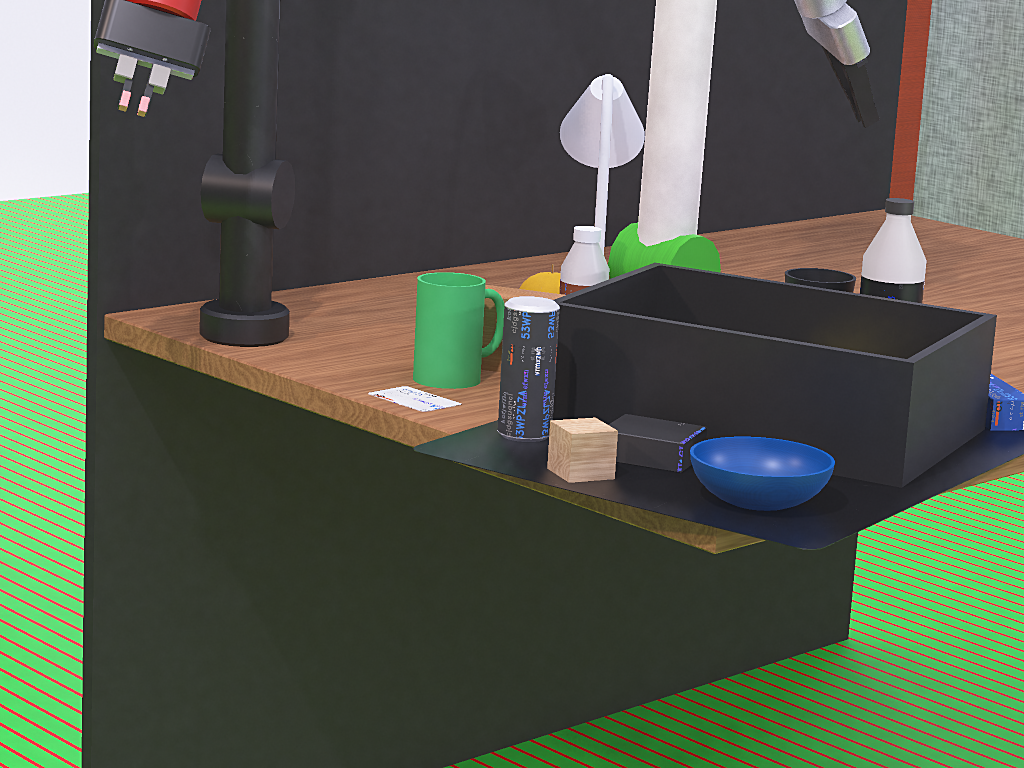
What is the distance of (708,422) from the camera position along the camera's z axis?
94.45 inches

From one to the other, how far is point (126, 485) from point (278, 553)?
26.3 centimetres

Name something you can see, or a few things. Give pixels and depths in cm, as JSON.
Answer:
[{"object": "card", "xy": [414, 399], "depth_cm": 253.5}, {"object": "cube", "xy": [582, 450], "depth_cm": 227.2}]

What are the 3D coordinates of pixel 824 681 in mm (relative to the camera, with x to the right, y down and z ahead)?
(475, 453, 3785)

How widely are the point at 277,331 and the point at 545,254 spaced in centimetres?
66.2

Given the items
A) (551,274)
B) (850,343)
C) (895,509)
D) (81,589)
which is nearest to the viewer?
(895,509)

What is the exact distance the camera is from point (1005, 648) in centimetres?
397.3

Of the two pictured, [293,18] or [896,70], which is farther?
[896,70]

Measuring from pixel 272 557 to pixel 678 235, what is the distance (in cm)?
71.5

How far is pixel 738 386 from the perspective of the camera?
7.798 feet

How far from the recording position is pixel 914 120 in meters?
5.756

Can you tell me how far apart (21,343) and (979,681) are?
2.584 meters

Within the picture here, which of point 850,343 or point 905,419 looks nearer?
point 905,419

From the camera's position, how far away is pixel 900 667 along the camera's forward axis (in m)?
3.862

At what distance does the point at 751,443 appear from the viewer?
90.59 inches

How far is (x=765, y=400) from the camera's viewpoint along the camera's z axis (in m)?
2.366

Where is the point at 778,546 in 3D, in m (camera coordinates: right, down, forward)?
(0.407, 0.248, 3.796)

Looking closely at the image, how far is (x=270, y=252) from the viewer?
272.9 centimetres
